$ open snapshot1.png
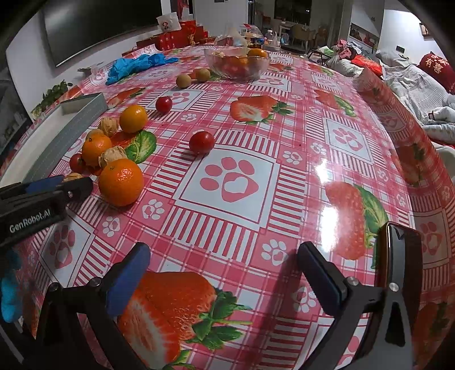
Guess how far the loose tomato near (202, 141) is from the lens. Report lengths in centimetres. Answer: approx. 14.7 cm
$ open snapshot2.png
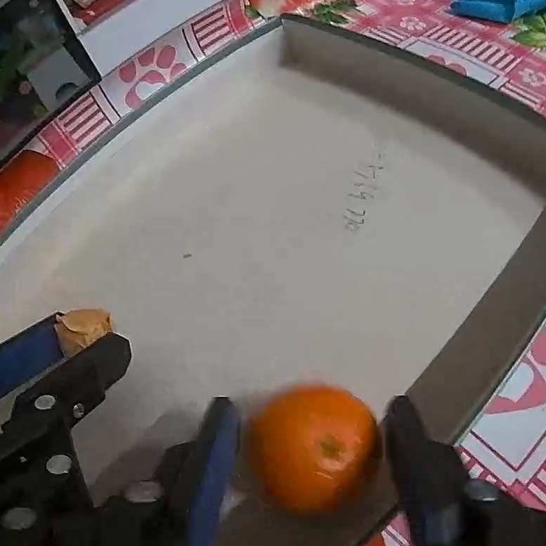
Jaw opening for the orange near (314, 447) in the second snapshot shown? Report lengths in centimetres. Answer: approx. 3.8 cm
